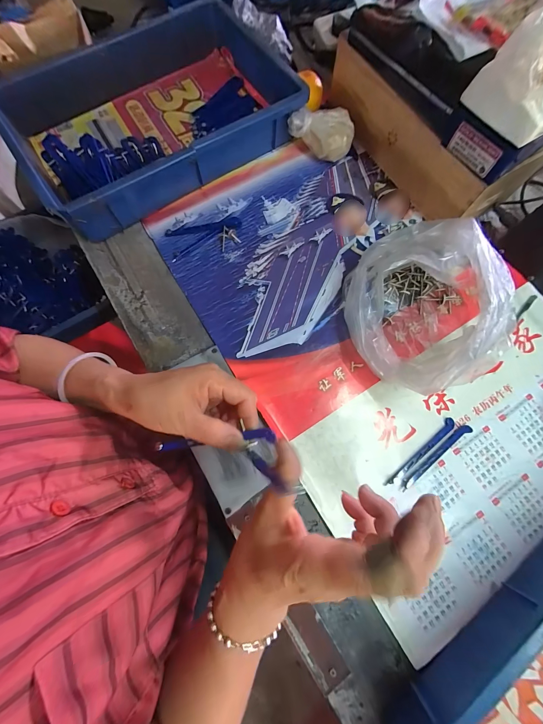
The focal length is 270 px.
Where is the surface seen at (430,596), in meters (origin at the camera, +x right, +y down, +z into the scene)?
(0.187, 0.275, 0.318)

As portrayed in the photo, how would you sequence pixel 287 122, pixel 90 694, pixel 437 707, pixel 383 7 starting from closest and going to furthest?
pixel 90 694, pixel 437 707, pixel 383 7, pixel 287 122

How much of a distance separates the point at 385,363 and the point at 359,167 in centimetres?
37.3

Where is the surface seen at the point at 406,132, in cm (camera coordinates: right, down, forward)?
(20.1, -34.3, 40.4)

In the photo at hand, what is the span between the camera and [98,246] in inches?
17.14

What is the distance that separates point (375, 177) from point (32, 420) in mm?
584

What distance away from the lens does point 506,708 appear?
0.285 m

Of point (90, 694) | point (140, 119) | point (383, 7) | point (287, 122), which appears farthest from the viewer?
point (140, 119)

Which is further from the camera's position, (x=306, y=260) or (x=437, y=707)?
(x=306, y=260)

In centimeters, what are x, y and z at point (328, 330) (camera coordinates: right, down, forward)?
(8.4, -4.7, 40.2)

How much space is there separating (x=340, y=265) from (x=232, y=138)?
25.2 centimetres

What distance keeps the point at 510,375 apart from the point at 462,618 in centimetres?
30.9

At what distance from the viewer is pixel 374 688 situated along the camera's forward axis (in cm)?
29.6

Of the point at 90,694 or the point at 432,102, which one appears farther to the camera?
the point at 432,102

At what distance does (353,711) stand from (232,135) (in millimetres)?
736

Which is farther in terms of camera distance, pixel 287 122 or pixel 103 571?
pixel 287 122

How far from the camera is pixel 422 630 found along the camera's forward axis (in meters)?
0.307

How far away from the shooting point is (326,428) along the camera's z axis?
0.365 m

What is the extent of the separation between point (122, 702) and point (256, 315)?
1.266 ft

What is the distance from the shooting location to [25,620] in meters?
0.141

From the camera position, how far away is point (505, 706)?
0.939ft

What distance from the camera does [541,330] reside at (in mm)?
403

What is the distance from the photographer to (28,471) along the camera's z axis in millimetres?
175
